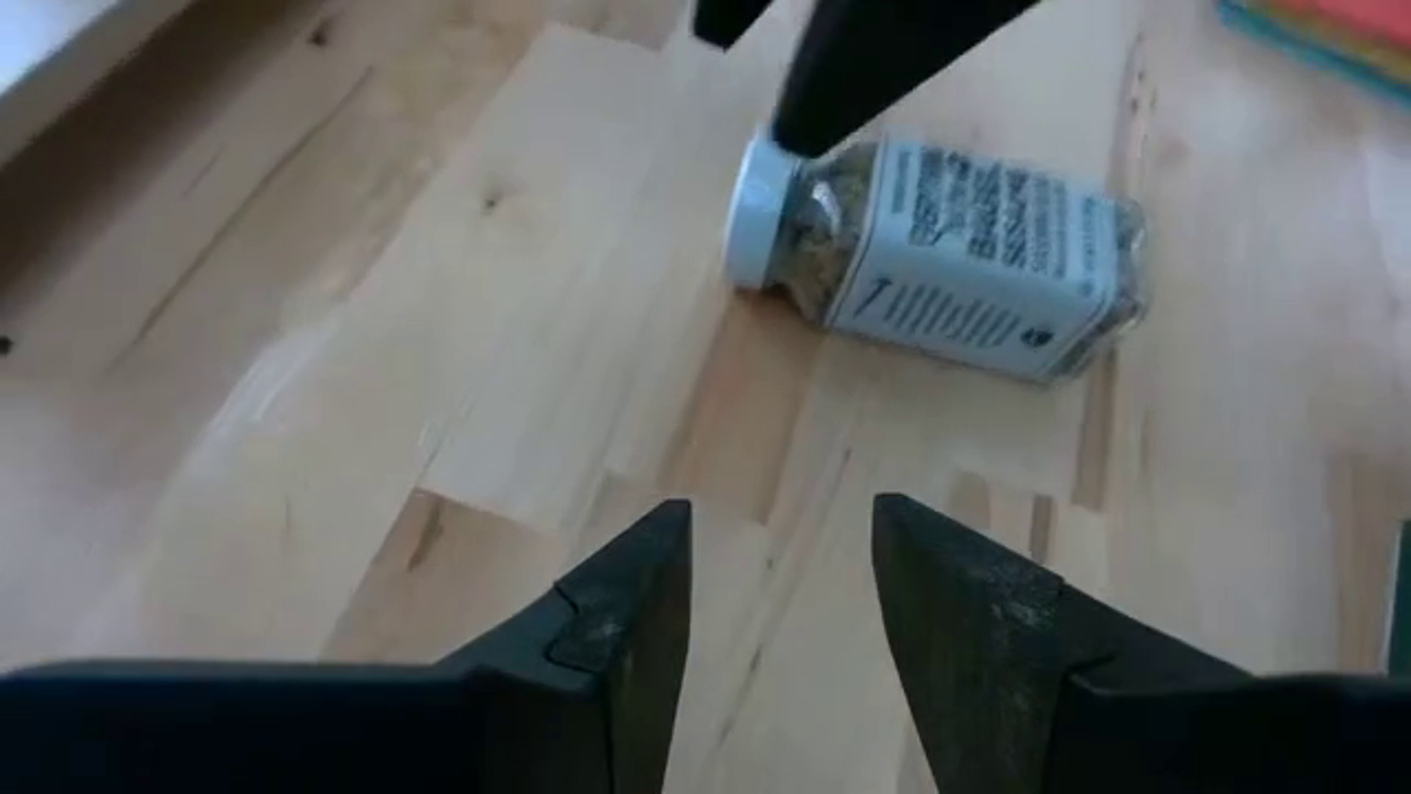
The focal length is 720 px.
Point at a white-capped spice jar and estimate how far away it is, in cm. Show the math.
Pixel: (942, 252)
Edges: (732, 197), (1144, 304)
Apparent size = √((1144 - 732)² + (304 - 197)²) = 426 px
Physical size ≈ 11.0 cm
Distance = focal length · physical size / apparent size = 720 · 11.0 / 426 = 18.6 cm
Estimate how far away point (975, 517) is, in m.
0.191
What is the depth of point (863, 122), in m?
0.138
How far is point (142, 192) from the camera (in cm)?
21.7
